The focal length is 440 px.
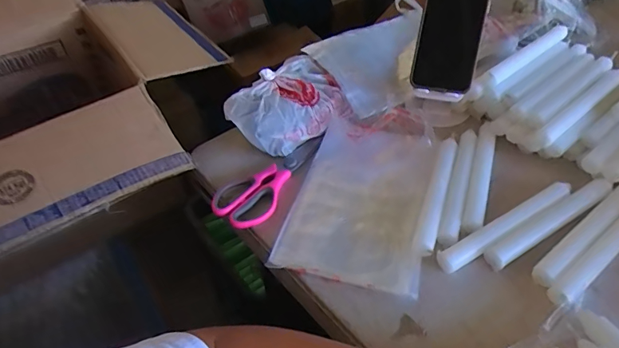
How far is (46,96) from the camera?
84.3 centimetres

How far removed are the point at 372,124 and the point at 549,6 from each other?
46.1 centimetres

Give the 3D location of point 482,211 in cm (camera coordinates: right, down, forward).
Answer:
(19.3, 4.2, 49.4)

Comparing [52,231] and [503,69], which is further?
[503,69]

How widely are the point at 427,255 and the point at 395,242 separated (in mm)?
38

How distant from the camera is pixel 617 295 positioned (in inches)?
16.49

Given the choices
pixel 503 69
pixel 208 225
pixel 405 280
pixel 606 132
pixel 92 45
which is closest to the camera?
pixel 405 280

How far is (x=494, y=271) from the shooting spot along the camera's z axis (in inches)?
17.97

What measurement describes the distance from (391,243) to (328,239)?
0.069m

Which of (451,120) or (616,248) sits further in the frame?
(451,120)

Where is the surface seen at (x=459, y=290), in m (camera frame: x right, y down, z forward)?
(0.152, 0.117, 0.447)

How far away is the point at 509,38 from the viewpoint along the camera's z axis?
0.755 meters

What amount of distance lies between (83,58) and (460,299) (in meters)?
0.777

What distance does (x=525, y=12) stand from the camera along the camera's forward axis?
81.5 cm

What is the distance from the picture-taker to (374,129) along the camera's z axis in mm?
606

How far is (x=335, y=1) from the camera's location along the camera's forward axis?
2324mm

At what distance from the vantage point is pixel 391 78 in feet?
2.207

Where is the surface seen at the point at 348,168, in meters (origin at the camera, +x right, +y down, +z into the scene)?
(0.050, -0.008, 0.569)

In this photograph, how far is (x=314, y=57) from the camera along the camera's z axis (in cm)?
65.3

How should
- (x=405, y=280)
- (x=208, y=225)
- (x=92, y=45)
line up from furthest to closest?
(x=208, y=225) → (x=92, y=45) → (x=405, y=280)

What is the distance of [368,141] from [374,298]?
0.784ft

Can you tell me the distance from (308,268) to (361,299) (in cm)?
6.3
